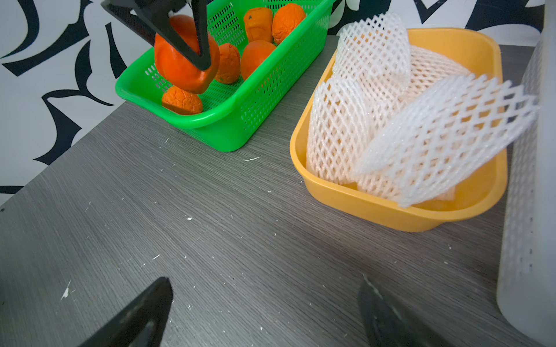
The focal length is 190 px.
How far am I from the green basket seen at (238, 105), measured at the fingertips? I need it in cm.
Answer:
17.7 centimetres
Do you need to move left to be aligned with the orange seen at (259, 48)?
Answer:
yep
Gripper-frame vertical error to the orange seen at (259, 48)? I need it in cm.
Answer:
up: 11.8 centimetres
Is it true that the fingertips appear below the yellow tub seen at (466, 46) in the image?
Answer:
yep
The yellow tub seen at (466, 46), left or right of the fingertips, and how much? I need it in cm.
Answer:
right: 23.1 centimetres
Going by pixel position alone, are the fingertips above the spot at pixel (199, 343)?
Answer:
yep
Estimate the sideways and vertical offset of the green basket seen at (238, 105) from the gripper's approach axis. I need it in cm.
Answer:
left: 3.5 centimetres, up: 5.6 centimetres
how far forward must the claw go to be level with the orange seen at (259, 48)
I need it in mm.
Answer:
301 millimetres
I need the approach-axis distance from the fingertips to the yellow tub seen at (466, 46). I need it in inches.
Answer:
8.1 inches
